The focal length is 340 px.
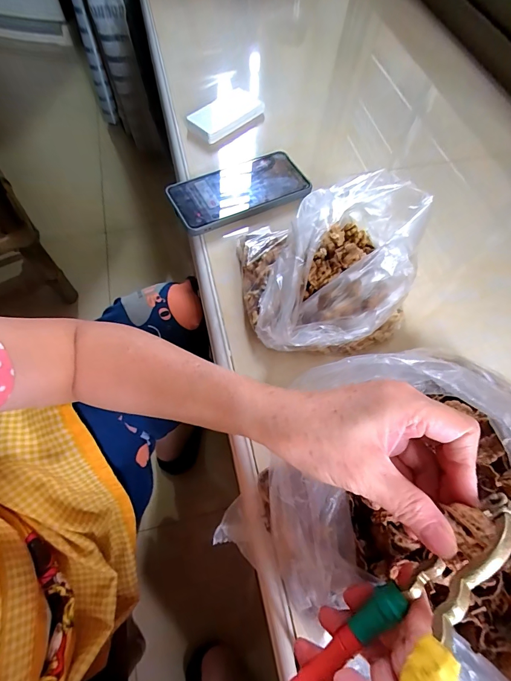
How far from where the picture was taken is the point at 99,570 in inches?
14.86

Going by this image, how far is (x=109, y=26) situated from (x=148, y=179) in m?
0.38

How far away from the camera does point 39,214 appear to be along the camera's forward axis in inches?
48.29

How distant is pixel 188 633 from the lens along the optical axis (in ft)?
2.04

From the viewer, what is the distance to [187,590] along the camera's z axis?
647 millimetres

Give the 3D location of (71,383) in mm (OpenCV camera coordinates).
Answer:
(-152, 36, 280)

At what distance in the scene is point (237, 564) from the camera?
65.5 cm

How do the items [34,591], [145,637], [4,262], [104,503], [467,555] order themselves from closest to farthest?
[467,555] < [34,591] < [104,503] < [145,637] < [4,262]

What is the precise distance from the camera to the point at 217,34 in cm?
74.1

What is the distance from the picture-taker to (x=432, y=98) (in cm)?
81.8

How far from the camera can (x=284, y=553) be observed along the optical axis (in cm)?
22.1

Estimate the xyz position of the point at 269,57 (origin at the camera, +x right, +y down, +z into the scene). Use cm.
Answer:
(4.2, -84.7, 101.7)

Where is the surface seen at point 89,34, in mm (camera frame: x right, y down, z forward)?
(-395, -726, 807)

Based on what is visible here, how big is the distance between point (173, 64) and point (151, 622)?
1.16 m

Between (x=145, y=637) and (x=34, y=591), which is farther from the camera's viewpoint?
(x=145, y=637)

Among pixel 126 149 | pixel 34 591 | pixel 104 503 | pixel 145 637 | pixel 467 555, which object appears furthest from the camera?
pixel 126 149

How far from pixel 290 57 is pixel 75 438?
4.050ft

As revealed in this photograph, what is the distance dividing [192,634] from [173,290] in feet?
2.09

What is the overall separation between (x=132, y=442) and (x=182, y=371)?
215 millimetres

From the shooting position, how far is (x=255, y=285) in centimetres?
33.0

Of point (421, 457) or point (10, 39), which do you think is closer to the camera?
point (421, 457)

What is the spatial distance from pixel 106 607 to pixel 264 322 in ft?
1.18

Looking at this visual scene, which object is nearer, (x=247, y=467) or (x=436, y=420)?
(x=436, y=420)
